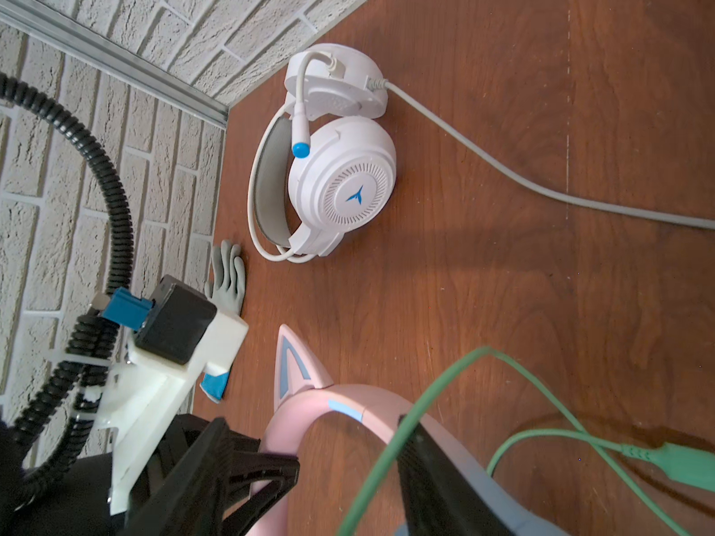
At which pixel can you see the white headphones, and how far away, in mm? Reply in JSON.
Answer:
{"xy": [337, 185], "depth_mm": 238}

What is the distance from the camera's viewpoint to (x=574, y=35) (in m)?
0.223

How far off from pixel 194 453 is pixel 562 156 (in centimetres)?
25.3

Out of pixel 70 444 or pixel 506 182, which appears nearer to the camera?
pixel 70 444

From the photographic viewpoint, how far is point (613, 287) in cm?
19.7

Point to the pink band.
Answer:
(301, 417)

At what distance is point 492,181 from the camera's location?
24.3 cm

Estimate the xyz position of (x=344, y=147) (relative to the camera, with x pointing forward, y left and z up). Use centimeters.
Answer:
(22.4, 1.1, 8.4)

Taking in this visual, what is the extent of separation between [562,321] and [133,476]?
246mm

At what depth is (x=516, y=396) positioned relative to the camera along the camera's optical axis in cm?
21.7

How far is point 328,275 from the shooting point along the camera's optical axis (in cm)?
33.6

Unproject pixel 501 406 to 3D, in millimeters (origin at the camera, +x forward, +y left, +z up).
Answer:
(222, -94, -87)

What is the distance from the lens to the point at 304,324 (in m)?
0.349

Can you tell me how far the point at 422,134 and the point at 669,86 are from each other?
0.479 feet

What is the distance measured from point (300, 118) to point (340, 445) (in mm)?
275

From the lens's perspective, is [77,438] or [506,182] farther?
[506,182]

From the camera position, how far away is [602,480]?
0.623 ft

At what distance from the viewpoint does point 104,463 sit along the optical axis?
5.37 inches
